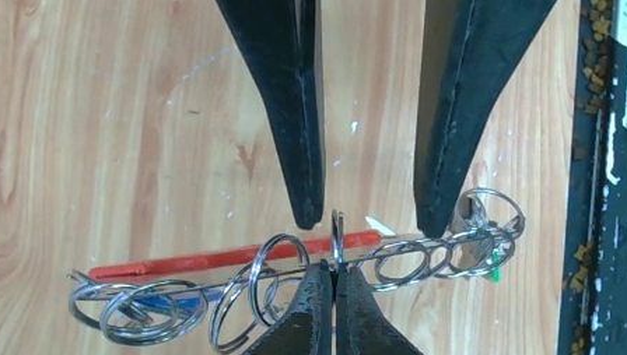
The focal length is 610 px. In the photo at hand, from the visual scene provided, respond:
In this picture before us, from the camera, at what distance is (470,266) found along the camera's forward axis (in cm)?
36.5

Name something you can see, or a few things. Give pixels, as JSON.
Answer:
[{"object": "keyring", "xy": [395, 263]}]

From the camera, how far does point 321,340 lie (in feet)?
0.316

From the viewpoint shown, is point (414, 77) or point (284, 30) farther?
point (414, 77)

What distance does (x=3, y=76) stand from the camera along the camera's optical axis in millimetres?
408

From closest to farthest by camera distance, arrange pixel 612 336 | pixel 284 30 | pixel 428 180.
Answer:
pixel 284 30
pixel 428 180
pixel 612 336

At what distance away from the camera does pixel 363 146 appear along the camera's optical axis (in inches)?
15.15

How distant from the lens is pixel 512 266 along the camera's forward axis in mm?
369

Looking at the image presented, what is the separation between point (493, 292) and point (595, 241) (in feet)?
0.243

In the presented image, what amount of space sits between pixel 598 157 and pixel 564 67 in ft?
0.203

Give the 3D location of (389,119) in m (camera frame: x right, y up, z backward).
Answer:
(0.049, 0.037, -0.386)

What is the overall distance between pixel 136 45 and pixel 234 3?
1.079 ft

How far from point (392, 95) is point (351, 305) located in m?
0.289

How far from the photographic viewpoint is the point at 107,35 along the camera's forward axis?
0.406 metres

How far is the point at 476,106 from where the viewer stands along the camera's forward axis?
0.361ft

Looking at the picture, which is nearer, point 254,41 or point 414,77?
point 254,41

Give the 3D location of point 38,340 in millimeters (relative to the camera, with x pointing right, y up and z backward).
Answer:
(-174, -104, -385)

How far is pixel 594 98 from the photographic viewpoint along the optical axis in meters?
0.391
